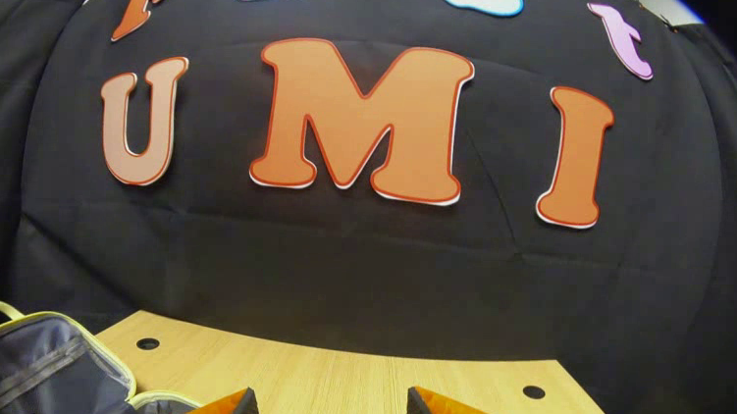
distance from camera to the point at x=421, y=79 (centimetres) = 48.8
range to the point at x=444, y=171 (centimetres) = 51.1
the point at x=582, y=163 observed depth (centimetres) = 49.0
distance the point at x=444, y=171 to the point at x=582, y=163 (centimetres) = 28.3
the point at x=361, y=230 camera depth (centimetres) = 54.2
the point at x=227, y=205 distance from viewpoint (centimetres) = 54.8
